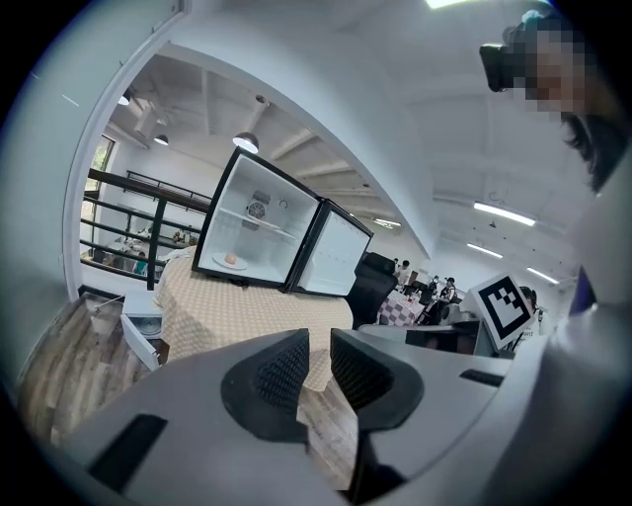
The photo places the fridge at pixel (260, 232) at a depth of 30 inches.
The photo places pixel (441, 274) at a depth of 179 inches.
The photo places pixel (445, 274) at a depth of 175 inches.
